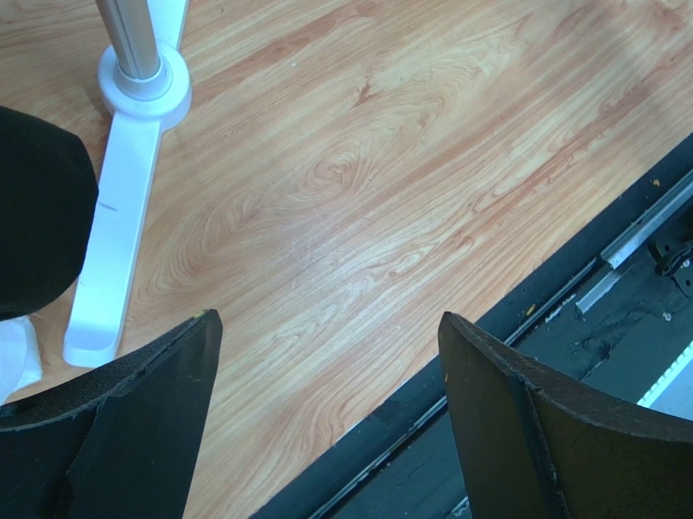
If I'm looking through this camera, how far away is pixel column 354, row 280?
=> 36 cm
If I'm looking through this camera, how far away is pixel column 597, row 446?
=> 6 cm
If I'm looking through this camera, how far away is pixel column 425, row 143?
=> 39 cm
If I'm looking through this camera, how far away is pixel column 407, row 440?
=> 36 cm
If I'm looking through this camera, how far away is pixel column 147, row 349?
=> 10 cm
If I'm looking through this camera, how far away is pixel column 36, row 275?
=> 14 cm
